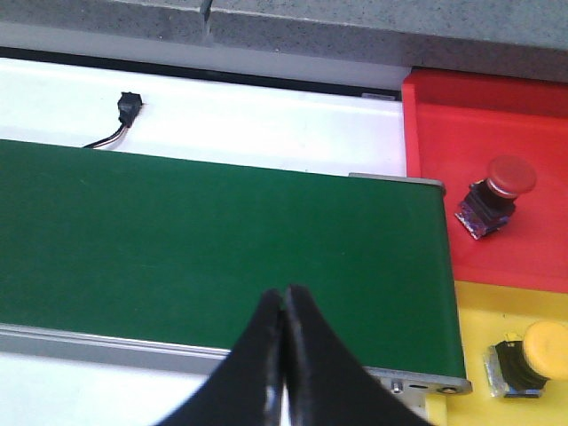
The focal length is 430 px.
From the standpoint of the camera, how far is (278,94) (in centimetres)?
49.6

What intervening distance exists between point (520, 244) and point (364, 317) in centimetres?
19.8

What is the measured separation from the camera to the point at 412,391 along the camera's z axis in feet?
0.907

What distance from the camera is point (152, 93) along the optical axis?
487mm

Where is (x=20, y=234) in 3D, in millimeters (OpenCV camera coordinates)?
(-188, 22, 310)

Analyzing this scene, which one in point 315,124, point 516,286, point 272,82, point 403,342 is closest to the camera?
point 403,342

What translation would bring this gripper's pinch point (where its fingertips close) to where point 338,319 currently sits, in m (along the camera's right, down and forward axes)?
(0.033, 0.043, 0.165)

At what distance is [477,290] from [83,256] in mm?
293

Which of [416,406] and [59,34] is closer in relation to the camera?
[416,406]

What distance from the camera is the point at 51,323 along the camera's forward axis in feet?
0.906

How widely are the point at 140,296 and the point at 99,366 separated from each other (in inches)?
3.26

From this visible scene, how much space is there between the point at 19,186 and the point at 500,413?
0.391 m

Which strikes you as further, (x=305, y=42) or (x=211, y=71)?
(x=211, y=71)

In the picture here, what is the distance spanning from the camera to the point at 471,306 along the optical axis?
0.353m

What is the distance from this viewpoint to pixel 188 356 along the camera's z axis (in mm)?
277

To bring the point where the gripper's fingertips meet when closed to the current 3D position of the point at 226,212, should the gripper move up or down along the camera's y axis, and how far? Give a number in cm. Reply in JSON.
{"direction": "up", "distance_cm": 2.5}

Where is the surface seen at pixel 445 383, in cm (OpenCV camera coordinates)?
(9.5, 10.7, 26.1)

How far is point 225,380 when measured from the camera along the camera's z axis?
0.073m

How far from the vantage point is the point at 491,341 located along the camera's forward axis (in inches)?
13.53

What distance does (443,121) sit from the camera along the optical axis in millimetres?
479

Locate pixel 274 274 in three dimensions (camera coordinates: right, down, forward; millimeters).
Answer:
(-8, 49, 299)

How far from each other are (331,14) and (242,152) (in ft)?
0.525

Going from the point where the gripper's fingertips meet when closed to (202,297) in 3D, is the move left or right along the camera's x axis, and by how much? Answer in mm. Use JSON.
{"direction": "left", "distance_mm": 56}

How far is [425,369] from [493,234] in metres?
0.183

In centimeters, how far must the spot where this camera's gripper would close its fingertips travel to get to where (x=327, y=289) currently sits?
18.0

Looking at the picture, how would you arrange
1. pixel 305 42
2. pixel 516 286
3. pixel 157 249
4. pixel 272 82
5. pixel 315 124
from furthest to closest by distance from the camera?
pixel 272 82 → pixel 315 124 → pixel 305 42 → pixel 516 286 → pixel 157 249

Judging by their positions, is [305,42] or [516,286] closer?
[516,286]
